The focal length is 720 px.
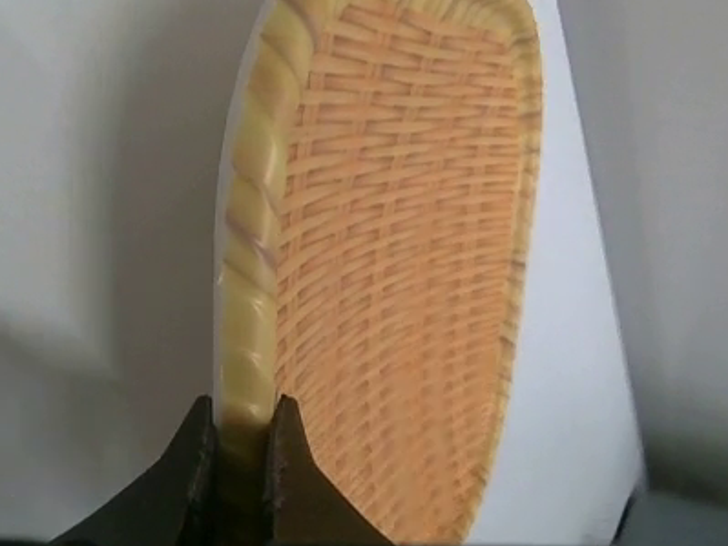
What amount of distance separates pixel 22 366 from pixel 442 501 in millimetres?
190

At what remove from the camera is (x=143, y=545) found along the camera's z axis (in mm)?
69

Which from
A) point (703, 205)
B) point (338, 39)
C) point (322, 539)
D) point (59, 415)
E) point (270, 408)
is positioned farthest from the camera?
point (703, 205)

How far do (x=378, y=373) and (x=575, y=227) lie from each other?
19.4cm

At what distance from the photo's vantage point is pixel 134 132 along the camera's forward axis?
0.472 ft

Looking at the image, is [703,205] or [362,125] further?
[703,205]

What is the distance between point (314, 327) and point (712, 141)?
0.894 feet

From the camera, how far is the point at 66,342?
13.8 cm

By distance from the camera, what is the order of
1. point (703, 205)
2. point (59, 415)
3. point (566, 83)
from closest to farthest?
point (59, 415)
point (566, 83)
point (703, 205)

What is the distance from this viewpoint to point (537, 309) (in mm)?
364

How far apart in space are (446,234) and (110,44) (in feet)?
0.48

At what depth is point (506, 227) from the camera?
0.933 ft

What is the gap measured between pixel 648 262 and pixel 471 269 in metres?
0.25

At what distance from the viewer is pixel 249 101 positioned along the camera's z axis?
0.388 ft

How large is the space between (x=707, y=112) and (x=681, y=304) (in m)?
0.18

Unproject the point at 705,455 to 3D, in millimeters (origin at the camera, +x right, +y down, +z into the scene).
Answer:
(311, 169, 684)

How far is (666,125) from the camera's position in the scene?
0.38 m

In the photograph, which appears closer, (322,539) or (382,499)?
(322,539)

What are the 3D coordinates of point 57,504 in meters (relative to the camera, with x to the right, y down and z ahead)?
(-0.065, 0.049, 0.142)

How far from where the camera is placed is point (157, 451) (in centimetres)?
16.4

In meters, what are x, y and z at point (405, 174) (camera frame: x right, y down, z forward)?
(0.012, -0.030, 0.228)

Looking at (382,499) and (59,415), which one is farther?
(382,499)

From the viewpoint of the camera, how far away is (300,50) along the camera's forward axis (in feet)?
0.41
